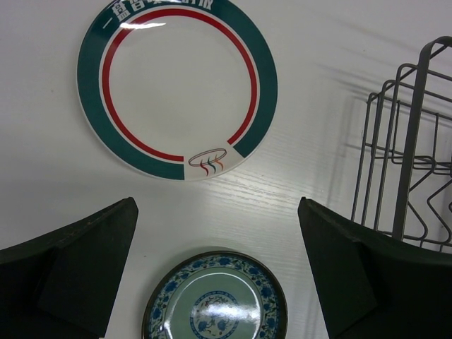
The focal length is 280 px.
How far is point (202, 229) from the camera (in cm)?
29.3
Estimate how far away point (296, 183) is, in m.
0.319
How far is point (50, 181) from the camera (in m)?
0.262
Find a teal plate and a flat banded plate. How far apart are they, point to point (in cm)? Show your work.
Teal plate: at (215, 300), depth ~ 29.1 cm
Flat banded plate: at (177, 87), depth ~ 29.0 cm
Difference in the image plane ~ 22.7 cm
Depth difference = 29.1 - 29.0 = 0.1 cm
Distance = sqrt(difference in the image plane**2 + depth difference**2) = sqrt(22.7**2 + 0.1**2) = 22.7 cm
